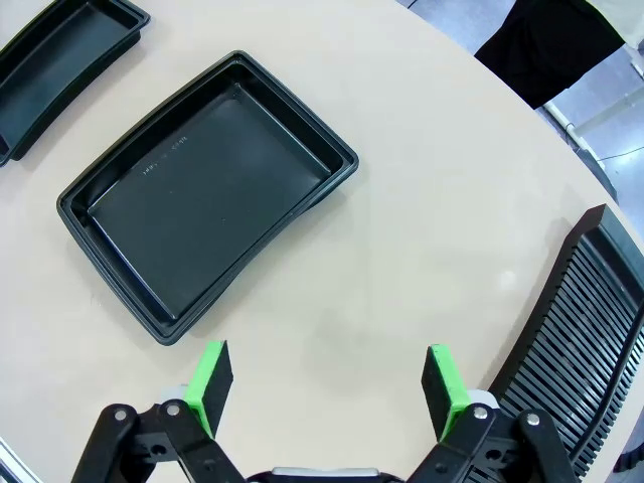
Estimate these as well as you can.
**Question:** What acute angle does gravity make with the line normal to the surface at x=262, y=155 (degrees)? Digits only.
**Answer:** 0

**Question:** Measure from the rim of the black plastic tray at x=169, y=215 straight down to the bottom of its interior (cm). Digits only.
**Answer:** 3.1

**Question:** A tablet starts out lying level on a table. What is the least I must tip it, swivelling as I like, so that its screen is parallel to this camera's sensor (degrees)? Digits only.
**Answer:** 13

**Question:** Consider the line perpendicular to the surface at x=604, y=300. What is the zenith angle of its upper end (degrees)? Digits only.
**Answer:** 1

